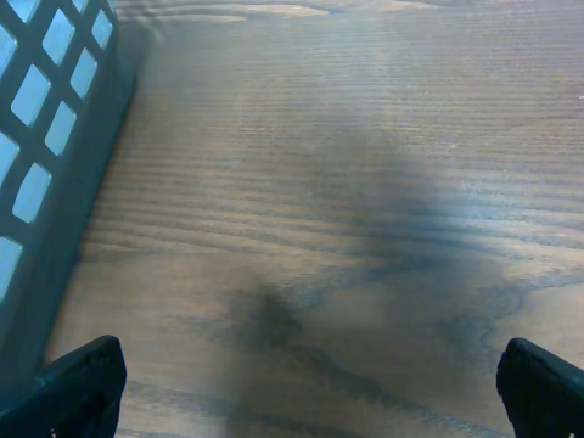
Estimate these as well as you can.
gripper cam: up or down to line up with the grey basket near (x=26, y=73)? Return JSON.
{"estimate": "up"}
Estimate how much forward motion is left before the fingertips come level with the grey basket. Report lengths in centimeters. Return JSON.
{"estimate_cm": 10.2}
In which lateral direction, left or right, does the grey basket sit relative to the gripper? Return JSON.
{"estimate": "left"}
